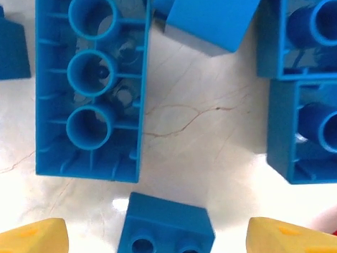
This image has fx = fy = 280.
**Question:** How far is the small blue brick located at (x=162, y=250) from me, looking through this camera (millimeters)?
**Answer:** Approx. 96 millimeters

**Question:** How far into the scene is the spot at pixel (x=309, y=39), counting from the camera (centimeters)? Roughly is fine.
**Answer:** Approx. 8 centimeters

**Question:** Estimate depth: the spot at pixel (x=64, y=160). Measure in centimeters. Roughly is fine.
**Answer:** Approx. 9 centimeters

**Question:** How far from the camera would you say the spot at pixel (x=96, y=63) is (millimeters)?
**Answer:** Approx. 95 millimeters

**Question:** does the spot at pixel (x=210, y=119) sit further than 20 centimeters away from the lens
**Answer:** No

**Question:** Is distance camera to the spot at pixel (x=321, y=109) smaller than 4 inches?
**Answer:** Yes

